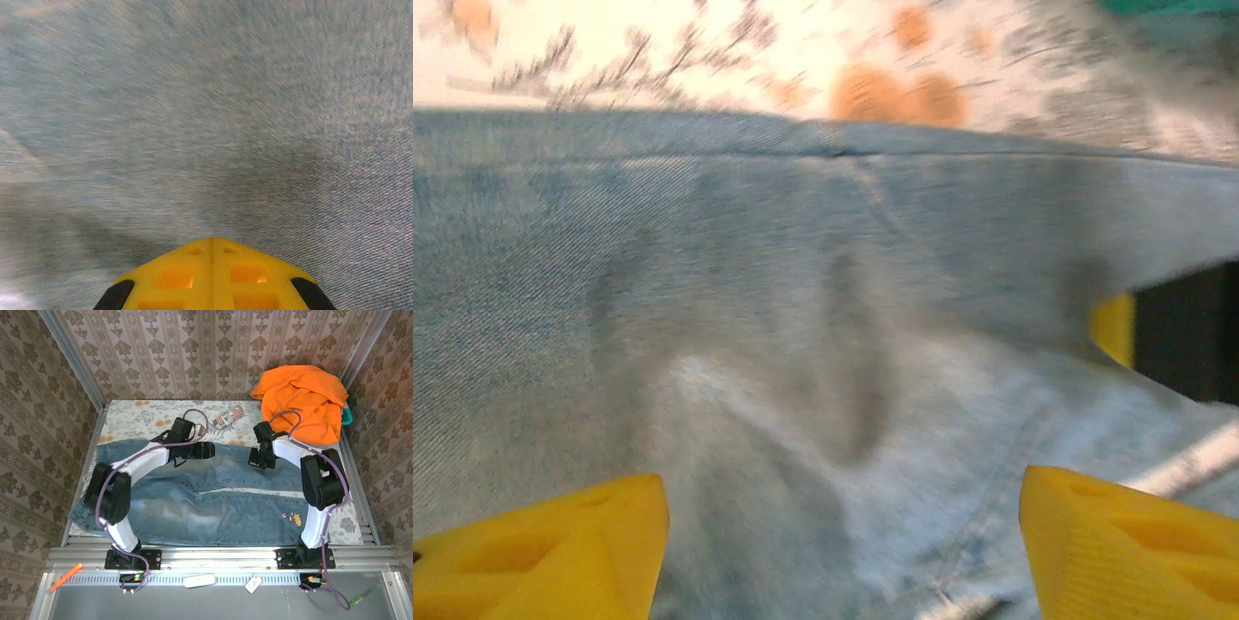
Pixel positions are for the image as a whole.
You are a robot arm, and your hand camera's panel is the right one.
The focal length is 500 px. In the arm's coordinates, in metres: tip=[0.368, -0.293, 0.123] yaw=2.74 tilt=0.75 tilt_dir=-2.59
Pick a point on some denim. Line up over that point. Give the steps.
Denim: pixel (800, 284)
Spot straight below the gripper: (706, 442)
Gap right in the picture ≈ 0.037 m
Gap up in the picture ≈ 0.060 m
Picture right, in the arm's axes = (cos(yaw), sin(yaw)) = (cos(2.74), sin(2.74)) = (-0.920, 0.391)
Picture up, in the arm's axes = (-sin(yaw), cos(yaw)) = (-0.391, -0.920)
Move = gap right × picture right + gap up × picture up = 0.037 × (-0.920, 0.391) + 0.060 × (-0.391, -0.920) = (-0.058, -0.041) m
Target = tip + move = (0.368, -0.293) + (-0.058, -0.041) = (0.310, -0.334) m
Length of the move = √((-0.058)² + (-0.041)²) = 0.071 m
Lined up before the move (within 0.02 m)? 0.071 ≥ 0.02, so no
